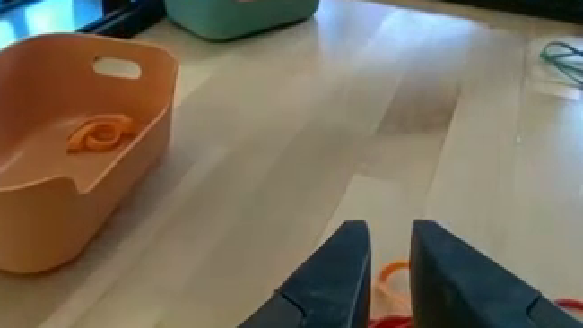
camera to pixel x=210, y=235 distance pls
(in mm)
I'd estimate 305 mm.
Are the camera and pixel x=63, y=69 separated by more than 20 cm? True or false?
true
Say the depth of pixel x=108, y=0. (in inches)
The camera is 22.3 in from pixel x=108, y=0.
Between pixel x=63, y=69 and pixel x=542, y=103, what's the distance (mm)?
Straight line: 344 mm.
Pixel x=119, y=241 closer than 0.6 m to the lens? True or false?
true
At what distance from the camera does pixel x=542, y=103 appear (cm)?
44.0 cm.
